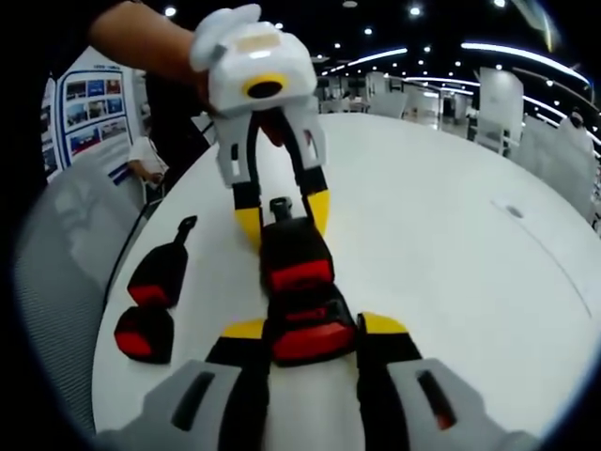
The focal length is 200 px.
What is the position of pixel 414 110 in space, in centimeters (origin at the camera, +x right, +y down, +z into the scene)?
(305.5, -340.2, 427.0)

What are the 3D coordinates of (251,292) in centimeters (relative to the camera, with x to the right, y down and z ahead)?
(-4.5, 5.0, 15.0)

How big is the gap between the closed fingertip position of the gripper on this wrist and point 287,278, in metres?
0.03

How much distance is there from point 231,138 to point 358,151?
0.36m

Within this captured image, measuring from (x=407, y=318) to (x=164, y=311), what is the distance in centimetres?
18.8

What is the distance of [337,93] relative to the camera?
483.7 centimetres

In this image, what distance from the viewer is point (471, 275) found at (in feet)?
0.43

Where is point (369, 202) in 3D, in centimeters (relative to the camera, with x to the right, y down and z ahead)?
(8.0, -3.6, 24.4)

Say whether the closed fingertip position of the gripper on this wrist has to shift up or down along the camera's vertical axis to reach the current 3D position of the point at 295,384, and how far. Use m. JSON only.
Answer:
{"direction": "down", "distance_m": 0.030}

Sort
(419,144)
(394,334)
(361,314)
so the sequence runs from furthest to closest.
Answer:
(419,144) > (361,314) > (394,334)

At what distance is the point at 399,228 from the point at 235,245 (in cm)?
17.5

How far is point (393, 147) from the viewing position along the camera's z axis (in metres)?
0.46

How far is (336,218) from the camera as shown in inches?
8.70

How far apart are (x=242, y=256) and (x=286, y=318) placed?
10.3 centimetres

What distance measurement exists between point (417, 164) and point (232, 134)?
365mm

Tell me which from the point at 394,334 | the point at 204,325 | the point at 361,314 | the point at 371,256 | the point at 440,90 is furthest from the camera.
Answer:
the point at 440,90

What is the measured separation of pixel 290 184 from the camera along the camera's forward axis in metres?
0.31

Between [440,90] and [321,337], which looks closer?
[321,337]

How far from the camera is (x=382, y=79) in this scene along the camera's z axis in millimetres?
4186

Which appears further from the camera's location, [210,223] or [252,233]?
[210,223]

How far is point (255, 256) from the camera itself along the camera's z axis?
0.602ft

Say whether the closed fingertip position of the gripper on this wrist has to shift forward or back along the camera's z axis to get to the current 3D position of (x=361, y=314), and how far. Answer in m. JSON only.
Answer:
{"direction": "back", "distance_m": 0.022}

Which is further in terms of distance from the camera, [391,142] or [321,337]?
[391,142]

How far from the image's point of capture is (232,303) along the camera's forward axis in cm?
14.2

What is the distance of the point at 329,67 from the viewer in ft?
14.47

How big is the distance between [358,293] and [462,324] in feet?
0.29

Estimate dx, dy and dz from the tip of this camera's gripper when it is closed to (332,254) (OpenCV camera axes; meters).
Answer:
(0.019, -0.040, 0.052)
